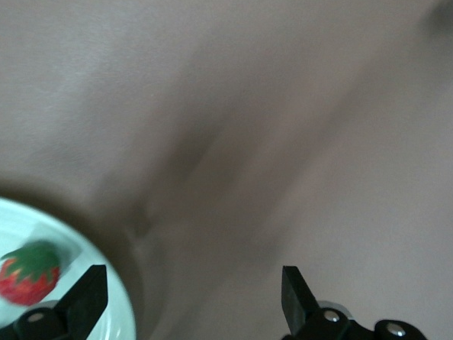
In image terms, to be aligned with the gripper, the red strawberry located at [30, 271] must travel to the right.
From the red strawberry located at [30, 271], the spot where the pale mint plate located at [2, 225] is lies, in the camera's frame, 2 cm left, 2 cm up and 1 cm forward.
